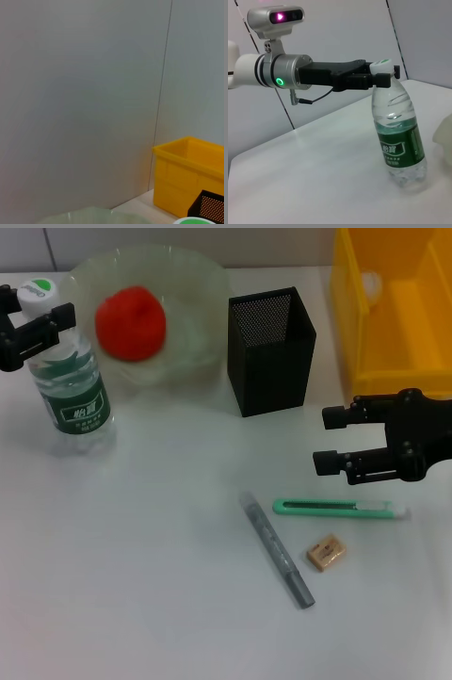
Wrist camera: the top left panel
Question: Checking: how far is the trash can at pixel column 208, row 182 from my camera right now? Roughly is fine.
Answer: Somewhere near 47 cm.

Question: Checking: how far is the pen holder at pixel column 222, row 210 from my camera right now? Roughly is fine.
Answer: Somewhere near 39 cm.

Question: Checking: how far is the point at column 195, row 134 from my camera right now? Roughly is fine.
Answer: Somewhere near 73 cm.

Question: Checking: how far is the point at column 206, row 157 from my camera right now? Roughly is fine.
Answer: Somewhere near 60 cm.

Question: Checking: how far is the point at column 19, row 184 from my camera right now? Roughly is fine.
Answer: Somewhere near 39 cm.

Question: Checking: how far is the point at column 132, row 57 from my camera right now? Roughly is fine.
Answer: Somewhere near 49 cm.

